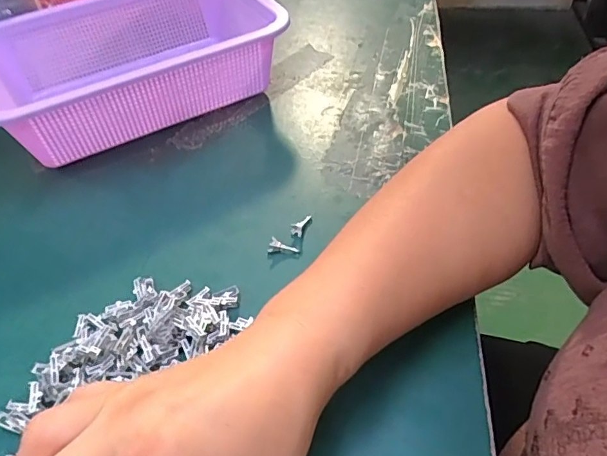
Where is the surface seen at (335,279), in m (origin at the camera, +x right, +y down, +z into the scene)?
(0.015, 0.024, 0.229)

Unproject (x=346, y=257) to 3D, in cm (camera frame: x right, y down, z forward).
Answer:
(2.1, 1.5, 23.9)

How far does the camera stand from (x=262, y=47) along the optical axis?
40.3cm

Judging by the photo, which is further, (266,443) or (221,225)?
(221,225)

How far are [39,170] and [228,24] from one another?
237mm

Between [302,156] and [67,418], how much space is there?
263 millimetres

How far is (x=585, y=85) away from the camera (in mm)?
237

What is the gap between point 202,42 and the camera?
1.754 feet

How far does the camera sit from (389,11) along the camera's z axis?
1.879ft

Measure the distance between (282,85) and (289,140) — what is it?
0.285 ft

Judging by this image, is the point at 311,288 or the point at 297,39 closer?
the point at 311,288

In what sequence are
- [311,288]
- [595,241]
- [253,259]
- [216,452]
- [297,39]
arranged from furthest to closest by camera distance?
[297,39] > [253,259] > [595,241] > [311,288] > [216,452]

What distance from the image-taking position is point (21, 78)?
18.84 inches

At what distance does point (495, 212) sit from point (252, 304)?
0.153 meters

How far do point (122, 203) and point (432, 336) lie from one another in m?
0.251

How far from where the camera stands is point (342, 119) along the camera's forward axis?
16.99 inches

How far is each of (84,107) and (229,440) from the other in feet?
0.971

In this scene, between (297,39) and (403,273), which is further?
(297,39)

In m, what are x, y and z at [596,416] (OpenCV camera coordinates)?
(0.121, 0.078, 0.200)

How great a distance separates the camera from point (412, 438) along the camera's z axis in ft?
0.785

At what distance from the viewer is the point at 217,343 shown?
28.1cm

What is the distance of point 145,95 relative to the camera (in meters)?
0.390

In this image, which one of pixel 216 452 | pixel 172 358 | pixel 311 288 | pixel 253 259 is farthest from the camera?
pixel 253 259
